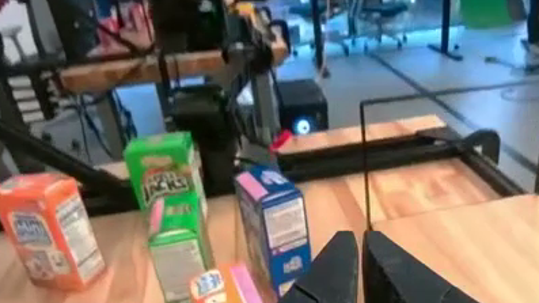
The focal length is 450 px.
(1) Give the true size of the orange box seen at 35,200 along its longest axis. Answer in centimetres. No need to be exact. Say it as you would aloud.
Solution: Thirteen centimetres.
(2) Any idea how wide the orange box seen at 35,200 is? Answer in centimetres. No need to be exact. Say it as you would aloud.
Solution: Eight centimetres.
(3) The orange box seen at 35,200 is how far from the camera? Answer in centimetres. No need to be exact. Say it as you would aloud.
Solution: Forty-four centimetres.
